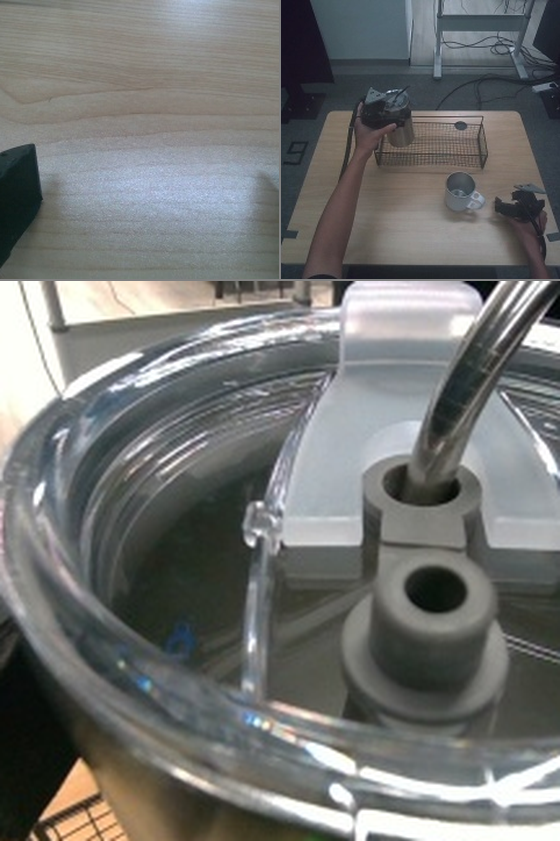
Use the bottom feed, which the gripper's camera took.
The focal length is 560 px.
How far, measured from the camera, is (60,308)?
1.518m

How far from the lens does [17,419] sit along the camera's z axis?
197.0 cm

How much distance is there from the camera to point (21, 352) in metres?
2.403

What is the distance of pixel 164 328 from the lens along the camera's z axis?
162.2 centimetres

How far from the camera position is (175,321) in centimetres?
162.6
